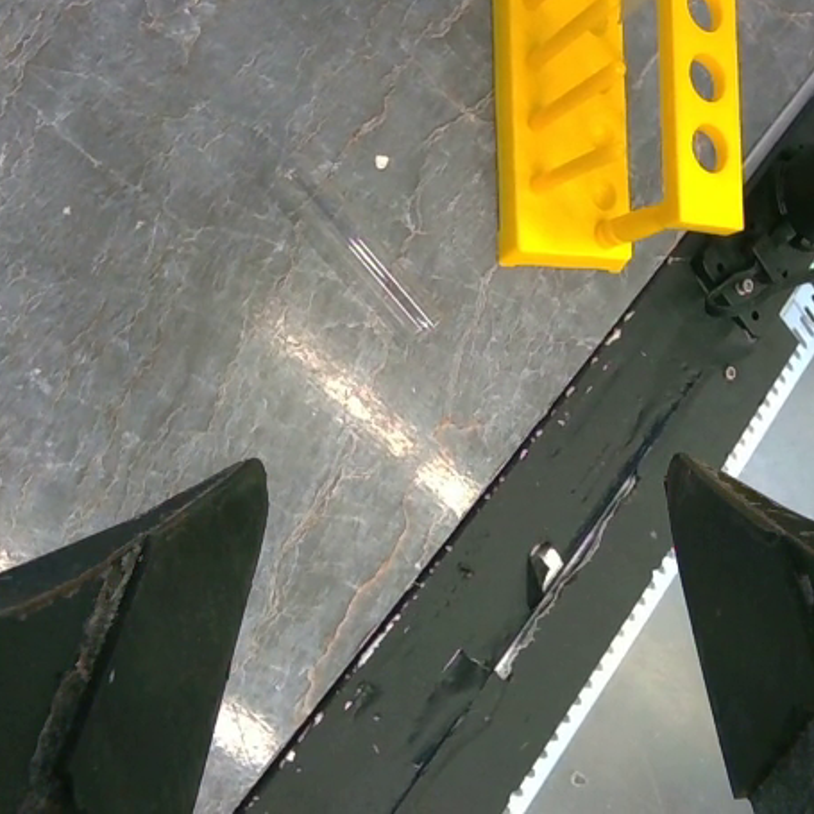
Question: How far apart sideways are the gripper tips and the yellow rack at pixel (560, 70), and in what direction?
Answer: 0.048 metres to the right.

Question: In the approach direction, what's the distance between the fingertips and the yellow rack?
Answer: ~0.279 metres.

